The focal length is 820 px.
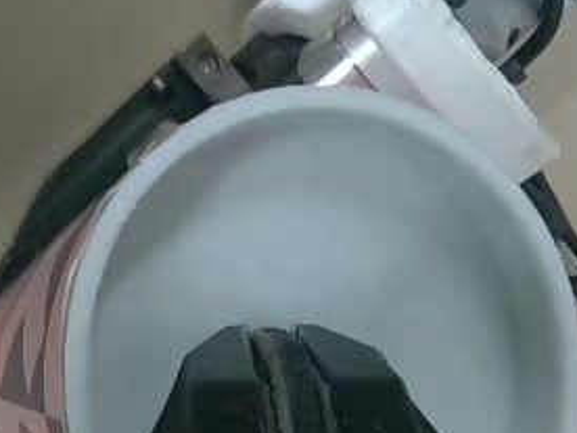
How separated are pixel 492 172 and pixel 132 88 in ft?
0.496

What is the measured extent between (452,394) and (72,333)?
2.15 inches

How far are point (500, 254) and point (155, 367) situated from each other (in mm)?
47

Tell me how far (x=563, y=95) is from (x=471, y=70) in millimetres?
180

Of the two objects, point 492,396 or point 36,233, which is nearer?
point 492,396

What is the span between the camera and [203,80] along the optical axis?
19.7 centimetres

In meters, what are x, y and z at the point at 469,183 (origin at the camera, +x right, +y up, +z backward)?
(0.023, 0.004, -0.109)

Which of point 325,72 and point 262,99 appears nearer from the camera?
point 262,99

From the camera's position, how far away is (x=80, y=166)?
0.195 metres

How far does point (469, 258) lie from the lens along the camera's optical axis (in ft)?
0.367

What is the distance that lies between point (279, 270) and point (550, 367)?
0.123 feet

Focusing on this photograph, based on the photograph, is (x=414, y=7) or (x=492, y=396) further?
(x=414, y=7)

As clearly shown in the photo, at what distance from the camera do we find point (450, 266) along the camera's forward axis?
0.371ft

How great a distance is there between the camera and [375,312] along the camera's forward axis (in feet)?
0.373

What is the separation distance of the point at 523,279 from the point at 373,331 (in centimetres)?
2.1

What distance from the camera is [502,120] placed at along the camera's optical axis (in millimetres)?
166

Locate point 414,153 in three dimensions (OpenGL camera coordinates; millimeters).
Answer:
(16, 8, -108)

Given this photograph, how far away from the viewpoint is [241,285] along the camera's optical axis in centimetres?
10.9

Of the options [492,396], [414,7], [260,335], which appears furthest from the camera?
[414,7]

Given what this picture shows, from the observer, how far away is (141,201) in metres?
0.093

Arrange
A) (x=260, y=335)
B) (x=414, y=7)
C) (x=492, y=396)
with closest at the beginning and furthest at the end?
(x=260, y=335), (x=492, y=396), (x=414, y=7)

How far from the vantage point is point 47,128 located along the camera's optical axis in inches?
8.83

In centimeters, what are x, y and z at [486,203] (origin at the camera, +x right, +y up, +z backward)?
(2.5, 0.1, -10.9)
